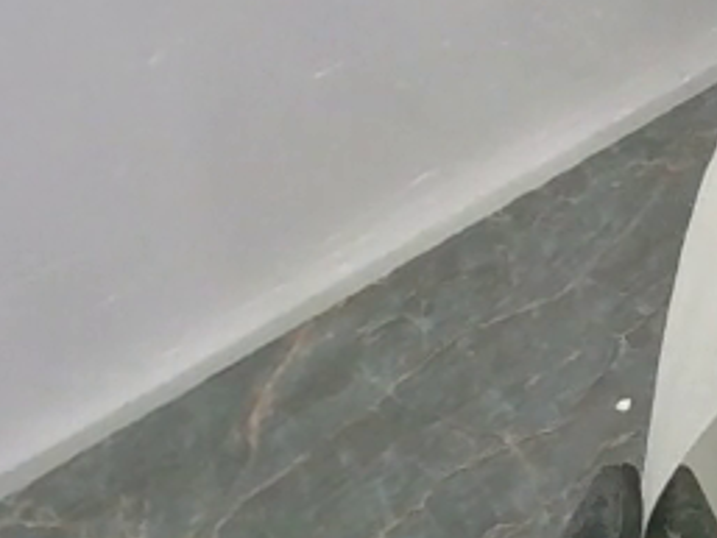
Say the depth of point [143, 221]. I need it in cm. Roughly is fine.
65 cm.

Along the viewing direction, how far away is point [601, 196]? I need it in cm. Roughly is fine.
I'd say 60 cm.

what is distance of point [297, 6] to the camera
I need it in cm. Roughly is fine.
Around 58 cm.

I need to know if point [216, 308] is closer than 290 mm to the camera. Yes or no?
No.

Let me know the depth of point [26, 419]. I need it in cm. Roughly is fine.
73 cm.

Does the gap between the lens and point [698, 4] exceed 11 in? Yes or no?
Yes.

